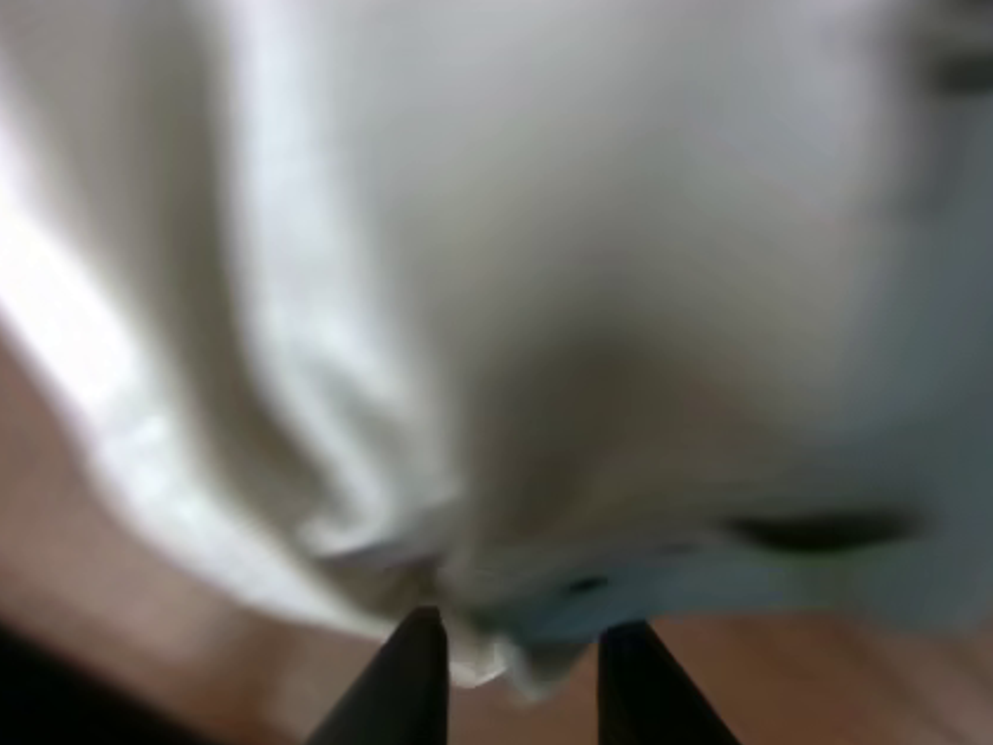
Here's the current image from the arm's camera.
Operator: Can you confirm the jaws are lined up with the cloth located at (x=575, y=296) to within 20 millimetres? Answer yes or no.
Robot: No
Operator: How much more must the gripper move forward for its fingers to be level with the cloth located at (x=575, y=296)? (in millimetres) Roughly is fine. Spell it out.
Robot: Twenty-six millimetres
